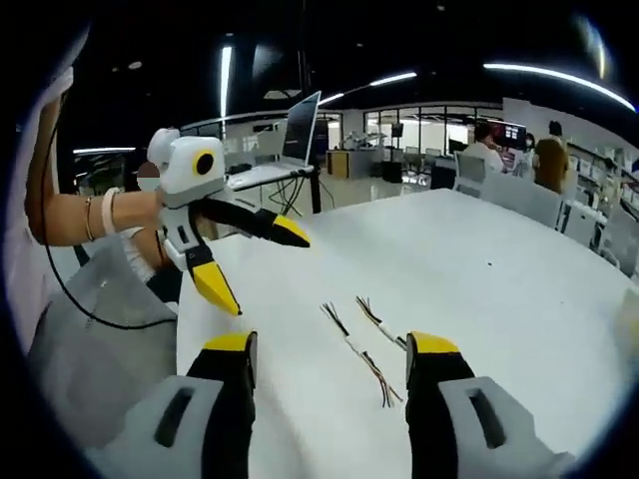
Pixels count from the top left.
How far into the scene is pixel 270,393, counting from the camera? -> ~18.2cm.
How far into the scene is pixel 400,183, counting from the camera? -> ~473.3cm.
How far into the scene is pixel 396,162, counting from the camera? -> ~463.6cm.
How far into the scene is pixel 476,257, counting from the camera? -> ~38.7cm.
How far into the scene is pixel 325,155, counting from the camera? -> ~567.9cm.
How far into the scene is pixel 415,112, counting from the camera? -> ~487.7cm.
